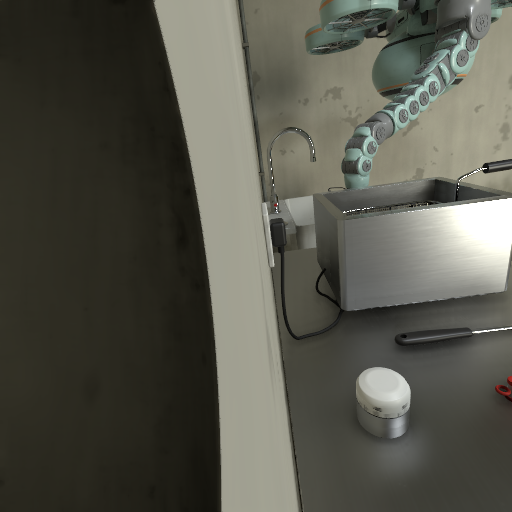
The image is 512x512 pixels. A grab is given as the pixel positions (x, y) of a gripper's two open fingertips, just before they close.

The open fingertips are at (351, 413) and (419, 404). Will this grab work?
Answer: Yes

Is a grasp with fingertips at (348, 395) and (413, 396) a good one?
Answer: Yes

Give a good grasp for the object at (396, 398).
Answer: [[347, 396], [420, 408]]

